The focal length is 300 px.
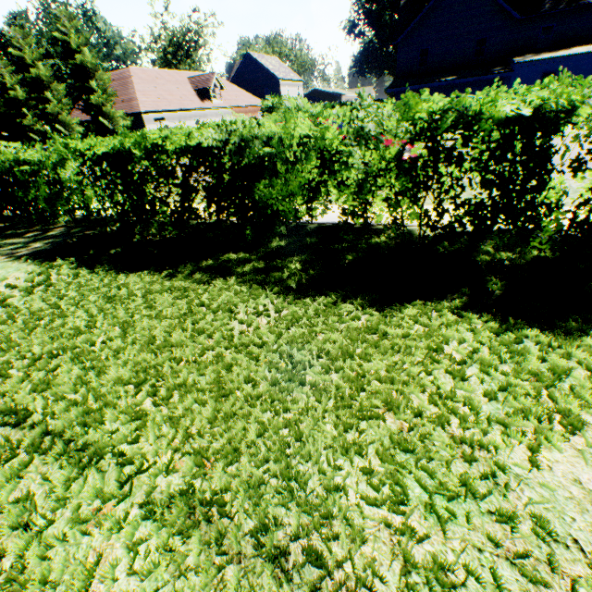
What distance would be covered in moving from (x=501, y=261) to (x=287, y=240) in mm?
2999

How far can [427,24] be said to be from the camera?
94.2 feet

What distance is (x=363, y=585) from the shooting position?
1316 millimetres

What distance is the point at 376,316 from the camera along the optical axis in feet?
9.54

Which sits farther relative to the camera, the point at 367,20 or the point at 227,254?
the point at 367,20

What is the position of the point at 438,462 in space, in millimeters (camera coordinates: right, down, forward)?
(840, 982, 1740)

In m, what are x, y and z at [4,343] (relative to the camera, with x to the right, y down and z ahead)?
(-3.14, 0.51, 3.19)

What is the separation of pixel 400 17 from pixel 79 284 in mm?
41894

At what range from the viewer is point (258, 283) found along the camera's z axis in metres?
3.73

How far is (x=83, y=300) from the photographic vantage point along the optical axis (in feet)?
12.6

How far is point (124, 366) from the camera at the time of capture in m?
2.74

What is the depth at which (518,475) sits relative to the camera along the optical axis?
1.64 meters

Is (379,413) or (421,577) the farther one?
(379,413)

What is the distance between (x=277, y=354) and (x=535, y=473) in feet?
6.07

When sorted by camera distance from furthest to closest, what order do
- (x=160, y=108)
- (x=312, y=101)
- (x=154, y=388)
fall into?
(x=312, y=101)
(x=160, y=108)
(x=154, y=388)

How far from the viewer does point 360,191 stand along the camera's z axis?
3807 millimetres

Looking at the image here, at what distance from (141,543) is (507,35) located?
41.1 meters

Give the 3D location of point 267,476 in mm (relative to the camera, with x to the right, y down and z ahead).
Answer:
(-169, 1085, 1775)

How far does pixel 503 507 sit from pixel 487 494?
0.08 metres

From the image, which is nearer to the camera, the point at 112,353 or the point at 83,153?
the point at 112,353

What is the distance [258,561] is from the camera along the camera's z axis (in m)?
1.44

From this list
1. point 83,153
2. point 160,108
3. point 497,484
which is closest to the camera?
point 497,484

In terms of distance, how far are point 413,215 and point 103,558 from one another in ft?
16.8
